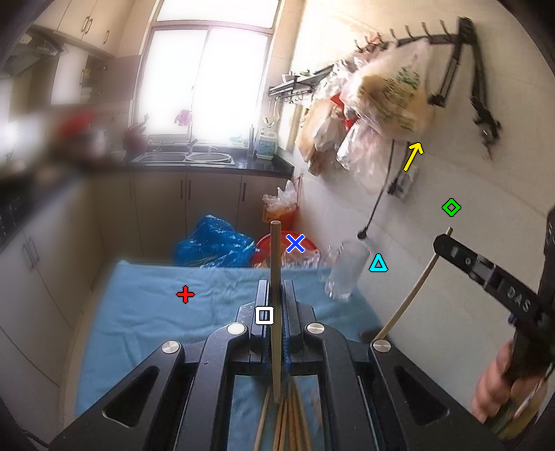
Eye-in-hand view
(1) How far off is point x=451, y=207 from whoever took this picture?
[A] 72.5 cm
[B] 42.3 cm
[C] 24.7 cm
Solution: B
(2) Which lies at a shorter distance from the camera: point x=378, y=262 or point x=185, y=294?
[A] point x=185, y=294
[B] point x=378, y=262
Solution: A
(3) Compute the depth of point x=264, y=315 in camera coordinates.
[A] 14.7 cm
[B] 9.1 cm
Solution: B
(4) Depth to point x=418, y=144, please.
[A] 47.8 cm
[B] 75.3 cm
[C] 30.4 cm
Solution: A
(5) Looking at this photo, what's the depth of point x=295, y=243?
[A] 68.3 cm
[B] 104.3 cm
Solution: B
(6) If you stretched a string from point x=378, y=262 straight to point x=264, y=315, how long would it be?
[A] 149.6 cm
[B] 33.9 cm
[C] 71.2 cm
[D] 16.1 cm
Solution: C
